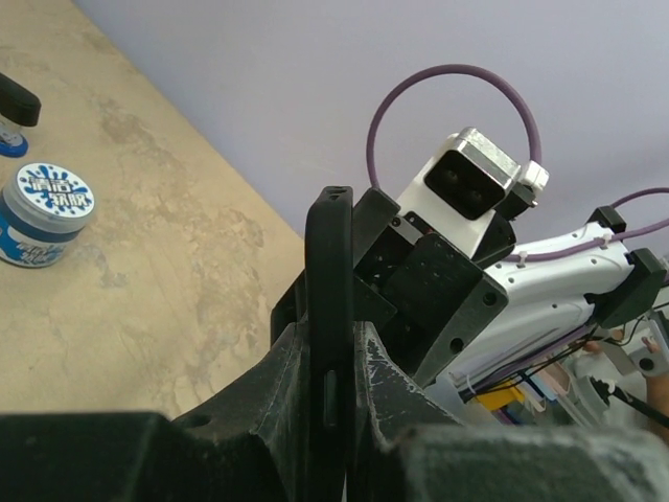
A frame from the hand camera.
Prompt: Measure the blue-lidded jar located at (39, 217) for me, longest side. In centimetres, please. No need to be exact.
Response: About 9 cm.

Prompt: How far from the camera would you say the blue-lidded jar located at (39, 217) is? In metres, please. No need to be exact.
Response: Somewhere near 0.35 m.

